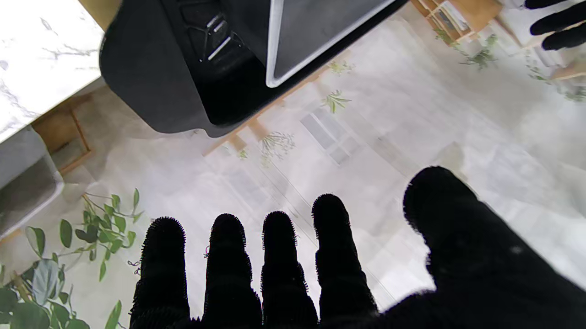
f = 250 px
Q1. I want to know how far the spot at <109, 259> is from the camera. Roughly is fine.
A1. 50 cm

Q2. I want to know how far the spot at <417, 76> is from the camera. Roughly is fine.
A2. 72 cm

Q3. I want to know how far the spot at <492, 115> is from the camera. Roughly is fine.
A3. 69 cm

Q4. I want to know how far the spot at <368, 279> is from the camera. Roughly is fine.
A4. 51 cm

Q5. I want to know how far the spot at <215, 150> is from the camera. Roughly is fine.
A5. 56 cm

